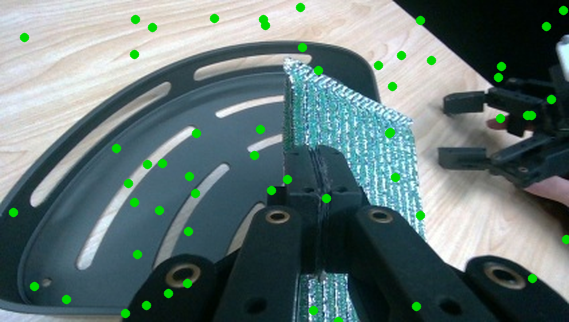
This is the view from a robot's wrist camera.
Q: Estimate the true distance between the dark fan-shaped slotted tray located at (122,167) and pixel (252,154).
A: ~92 millimeters
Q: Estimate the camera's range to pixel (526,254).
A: ~270 millimeters
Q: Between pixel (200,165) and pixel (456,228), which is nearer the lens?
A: pixel (200,165)
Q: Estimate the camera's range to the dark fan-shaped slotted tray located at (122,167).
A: ~196 millimeters
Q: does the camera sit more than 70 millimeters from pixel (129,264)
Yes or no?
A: yes
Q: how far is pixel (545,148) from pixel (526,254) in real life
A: ~103 millimeters
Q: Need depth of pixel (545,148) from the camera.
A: ~240 millimeters
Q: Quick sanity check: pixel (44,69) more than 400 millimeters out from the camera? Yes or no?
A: no
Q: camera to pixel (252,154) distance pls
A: ~233 millimeters
